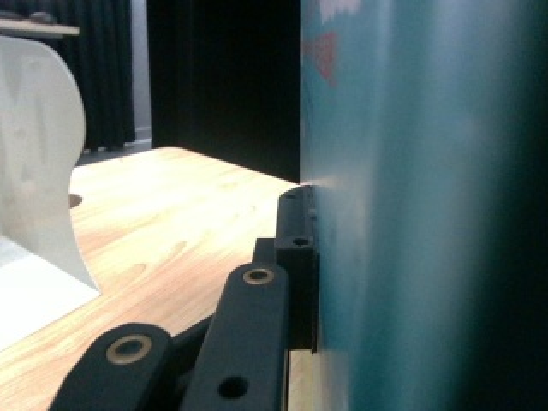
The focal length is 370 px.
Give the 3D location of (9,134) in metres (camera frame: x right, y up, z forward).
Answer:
(-0.197, 0.053, 0.287)

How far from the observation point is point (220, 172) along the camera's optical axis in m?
0.559

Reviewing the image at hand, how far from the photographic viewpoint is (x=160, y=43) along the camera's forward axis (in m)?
1.352

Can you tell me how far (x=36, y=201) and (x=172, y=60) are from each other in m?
1.224

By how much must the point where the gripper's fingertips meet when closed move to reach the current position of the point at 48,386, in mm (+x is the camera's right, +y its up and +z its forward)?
(-142, -94, 102)

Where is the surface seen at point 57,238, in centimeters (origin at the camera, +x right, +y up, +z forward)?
(-16.7, -2.6, 29.6)

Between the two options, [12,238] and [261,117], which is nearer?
[12,238]

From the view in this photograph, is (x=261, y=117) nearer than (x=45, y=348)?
No

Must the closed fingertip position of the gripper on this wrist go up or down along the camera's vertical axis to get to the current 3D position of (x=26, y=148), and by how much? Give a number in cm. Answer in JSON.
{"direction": "up", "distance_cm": 5.0}

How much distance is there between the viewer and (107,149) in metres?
2.346

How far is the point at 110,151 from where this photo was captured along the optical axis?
2.378m

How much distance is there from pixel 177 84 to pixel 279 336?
58.38 inches

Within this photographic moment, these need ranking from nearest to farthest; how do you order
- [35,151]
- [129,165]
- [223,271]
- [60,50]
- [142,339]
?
[142,339]
[35,151]
[223,271]
[129,165]
[60,50]

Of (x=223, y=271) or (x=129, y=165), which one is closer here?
(x=223, y=271)

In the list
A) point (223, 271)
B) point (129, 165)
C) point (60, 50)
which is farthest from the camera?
point (60, 50)

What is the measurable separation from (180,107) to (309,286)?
145.1 centimetres

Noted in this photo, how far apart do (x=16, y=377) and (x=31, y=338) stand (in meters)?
0.031

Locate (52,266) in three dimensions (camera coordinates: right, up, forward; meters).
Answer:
(-0.180, -0.050, 0.312)

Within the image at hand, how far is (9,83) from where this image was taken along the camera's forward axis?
26.6 centimetres

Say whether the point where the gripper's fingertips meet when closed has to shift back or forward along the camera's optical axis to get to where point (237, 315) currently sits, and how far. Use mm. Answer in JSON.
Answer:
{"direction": "back", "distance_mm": 45}

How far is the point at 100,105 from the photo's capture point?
7.080ft

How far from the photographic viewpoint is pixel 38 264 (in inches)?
12.30

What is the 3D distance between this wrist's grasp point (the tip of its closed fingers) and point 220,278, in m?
0.224

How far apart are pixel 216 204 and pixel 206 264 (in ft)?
0.425

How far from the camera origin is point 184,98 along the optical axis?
1.405m

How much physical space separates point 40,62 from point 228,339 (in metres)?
0.252

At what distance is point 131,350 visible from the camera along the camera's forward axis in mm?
65
